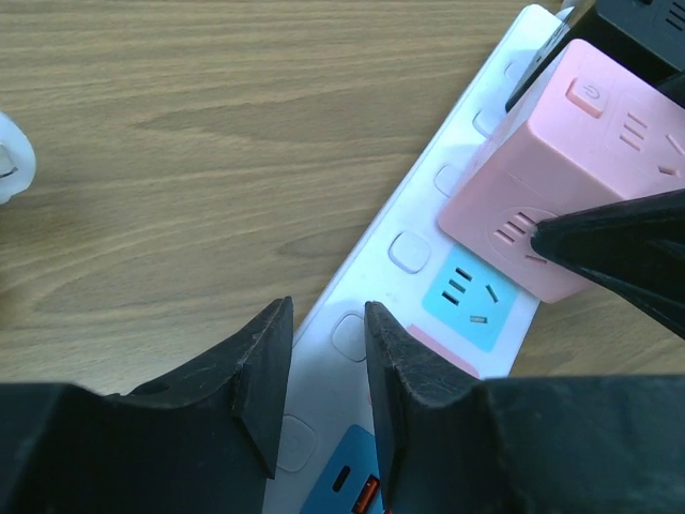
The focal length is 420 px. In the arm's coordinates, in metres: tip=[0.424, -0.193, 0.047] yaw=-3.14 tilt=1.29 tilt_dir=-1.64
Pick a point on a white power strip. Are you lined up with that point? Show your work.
White power strip: at (457, 305)
Spot straight below the gripper: (325, 314)
Offset right in the image ≈ 0.053 m
Offset up in the image ≈ 0.006 m
Image right, in the arm's axes = (cos(yaw), sin(yaw)) = (cos(-3.14), sin(-3.14)) = (-1.000, -0.002)
Image up, in the arm's axes = (-sin(yaw), cos(yaw)) = (0.002, -1.000)
Move = offset right × image right + offset up × image up = 0.053 × (-1.000, -0.002) + 0.006 × (0.002, -1.000) = (-0.053, -0.006) m
New position = tip + move = (0.424, -0.193) + (-0.053, -0.006) = (0.371, -0.199) m
Length of the move = √((-0.053)² + (-0.006)²) = 0.053 m
Lined up (within 0.02 m)? 0.053 ≥ 0.02, so no
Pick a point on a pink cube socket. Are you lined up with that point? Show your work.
Pink cube socket: at (591, 138)
Spot straight below the gripper: (325, 314)
Offset right in the image ≈ 0.067 m
Offset up in the image ≈ 0.039 m
Image right, in the arm's axes = (cos(yaw), sin(yaw)) = (cos(-3.14), sin(-3.14)) = (-1.000, -0.002)
Image up, in the arm's axes = (-sin(yaw), cos(yaw)) = (0.002, -1.000)
Move = offset right × image right + offset up × image up = 0.067 × (-1.000, -0.002) + 0.039 × (0.002, -1.000) = (-0.067, -0.039) m
New position = tip + move = (0.424, -0.193) + (-0.067, -0.039) = (0.357, -0.232) m
Length of the move = √((-0.067)² + (-0.039)²) = 0.078 m
Lined up (within 0.02 m)? 0.078 ≥ 0.02, so no
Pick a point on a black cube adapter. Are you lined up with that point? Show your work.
Black cube adapter: at (640, 32)
Spot straight below the gripper: (325, 314)
Offset right in the image ≈ 0.106 m
Offset up in the image ≈ 0.097 m
Image right, in the arm's axes = (cos(yaw), sin(yaw)) = (cos(-3.14), sin(-3.14)) = (-1.000, -0.002)
Image up, in the arm's axes = (-sin(yaw), cos(yaw)) = (0.002, -1.000)
Move = offset right × image right + offset up × image up = 0.106 × (-1.000, -0.002) + 0.097 × (0.002, -1.000) = (-0.106, -0.097) m
New position = tip + move = (0.424, -0.193) + (-0.106, -0.097) = (0.318, -0.290) m
Length of the move = √((-0.106)² + (-0.097)²) = 0.144 m
Lined up (within 0.02 m)? 0.144 ≥ 0.02, so no
